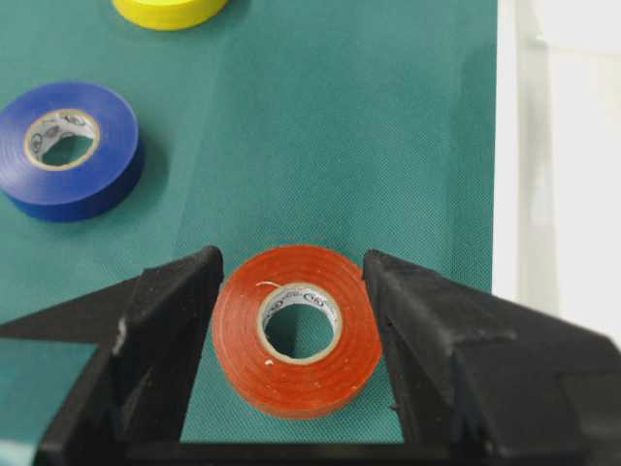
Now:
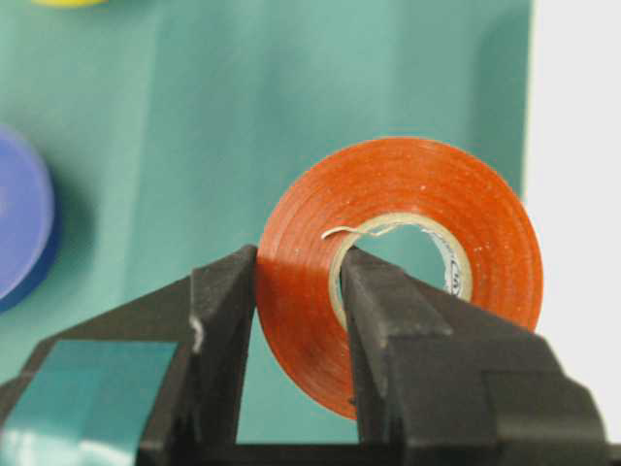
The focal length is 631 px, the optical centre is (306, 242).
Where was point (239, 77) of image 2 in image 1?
[285, 75]
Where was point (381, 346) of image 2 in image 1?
on the gripper
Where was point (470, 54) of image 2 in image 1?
[461, 65]
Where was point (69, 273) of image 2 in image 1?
[146, 195]
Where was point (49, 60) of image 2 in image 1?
[149, 61]
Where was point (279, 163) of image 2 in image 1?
[311, 130]
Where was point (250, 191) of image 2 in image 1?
[288, 148]
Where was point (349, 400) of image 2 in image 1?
on the gripper
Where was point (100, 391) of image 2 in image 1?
on the gripper
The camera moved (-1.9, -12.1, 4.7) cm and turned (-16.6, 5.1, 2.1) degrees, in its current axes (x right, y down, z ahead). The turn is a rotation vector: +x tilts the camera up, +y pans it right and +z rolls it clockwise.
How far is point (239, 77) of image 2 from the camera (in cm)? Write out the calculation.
Same point in image 1: (285, 75)
Lens distortion: small
Without the rotation = (285, 75) rotated by (16.6, -5.1, -2.1) degrees = (211, -144)
Parallax in y = -144 - 77 = -221 px
Pixels from centre = -144 - 242 = -386 px
Depth = (focal length · move down - pixels from centre · move ahead) / parallax = (631 · (-12.1) - (-386) · 4.7) / (-221) = (-7635.1 - (-1814.2)) / (-221) = -5820.9 / (-221) = 26.3 cm
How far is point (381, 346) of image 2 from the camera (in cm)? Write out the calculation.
Same point in image 1: it moves with the camera, so can't triangulate
Depth ≈ 9.6 cm
